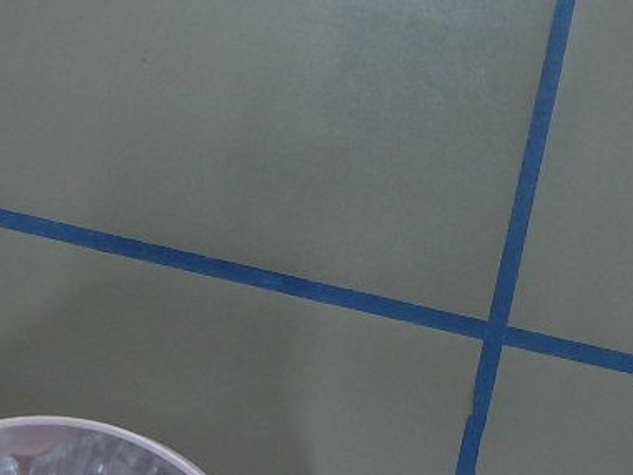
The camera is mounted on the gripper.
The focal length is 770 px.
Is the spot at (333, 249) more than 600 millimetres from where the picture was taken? no
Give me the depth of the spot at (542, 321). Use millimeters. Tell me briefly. Depth: 406 millimetres.
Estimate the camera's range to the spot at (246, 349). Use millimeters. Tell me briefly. It's about 407 millimetres away.
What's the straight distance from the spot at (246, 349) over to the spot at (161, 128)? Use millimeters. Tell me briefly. About 130 millimetres.
